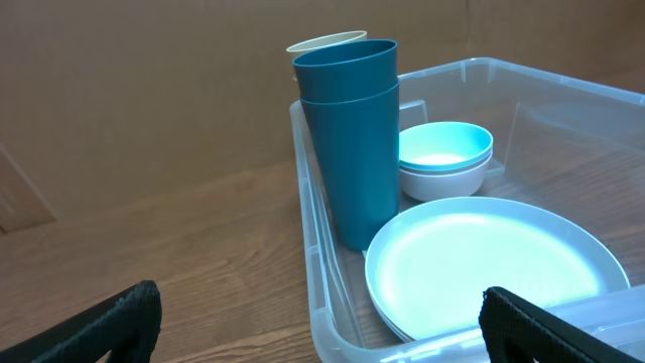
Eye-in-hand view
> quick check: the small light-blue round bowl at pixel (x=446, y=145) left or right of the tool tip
Right
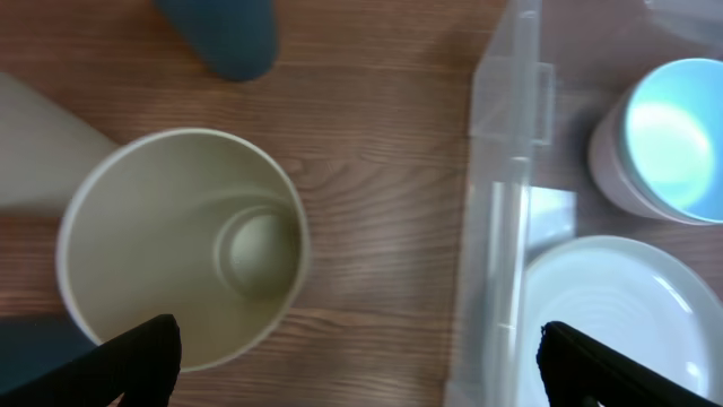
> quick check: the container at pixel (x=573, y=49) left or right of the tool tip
Right
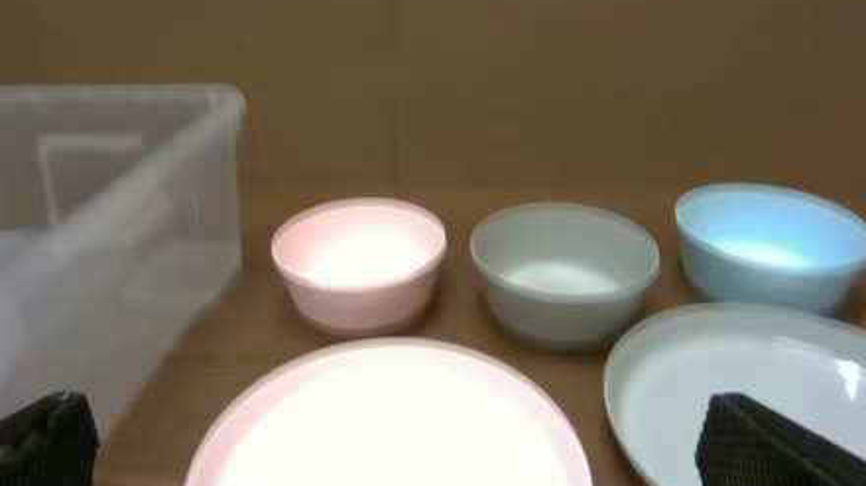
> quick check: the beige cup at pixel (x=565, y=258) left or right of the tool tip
Right
